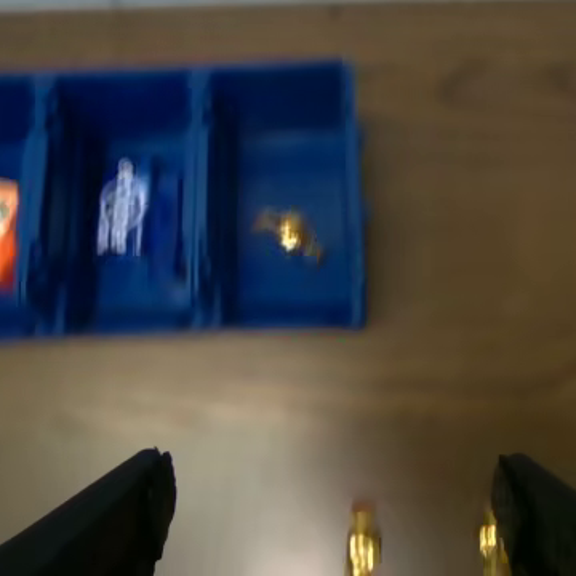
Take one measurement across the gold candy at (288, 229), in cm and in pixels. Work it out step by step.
Actual span ≈ 5.5 cm
Edges: (263, 212), (322, 253)
Span in pixels = √((322 − 263)² + (253 − 212)²) = 72 px
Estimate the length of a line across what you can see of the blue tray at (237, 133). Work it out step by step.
Actual span ≈ 16.8 cm
Edges: (100, 72), (108, 331)
Span in pixels = √((108 − 100)² + (331 − 72)²) = 259 px
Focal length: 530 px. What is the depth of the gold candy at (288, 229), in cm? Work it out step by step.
Distance = focal length × actual span ÷ span in pixels = 530 × 5.5 ÷ 72 = 40.5 cm
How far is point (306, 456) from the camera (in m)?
0.35
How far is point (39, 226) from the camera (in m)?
0.31
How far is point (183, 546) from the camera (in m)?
0.34
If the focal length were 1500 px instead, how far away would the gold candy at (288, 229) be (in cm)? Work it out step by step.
Distance = focal length × actual span ÷ span in pixels = 1500 × 5.5 ÷ 72 = 114.6 cm
